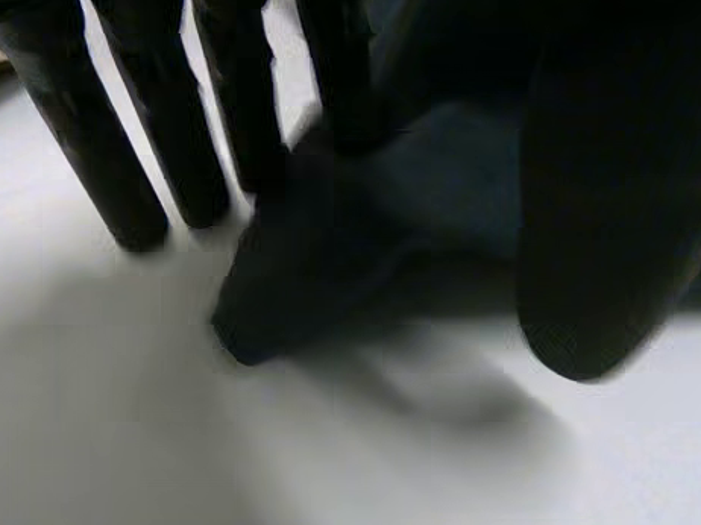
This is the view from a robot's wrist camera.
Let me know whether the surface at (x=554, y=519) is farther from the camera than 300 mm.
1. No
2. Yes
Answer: 1.
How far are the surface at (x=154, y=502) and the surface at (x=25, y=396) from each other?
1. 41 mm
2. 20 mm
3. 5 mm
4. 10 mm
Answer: 1.
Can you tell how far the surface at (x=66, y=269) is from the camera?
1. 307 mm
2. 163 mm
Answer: 2.
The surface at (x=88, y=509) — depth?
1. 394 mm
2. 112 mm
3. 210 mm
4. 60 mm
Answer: 2.
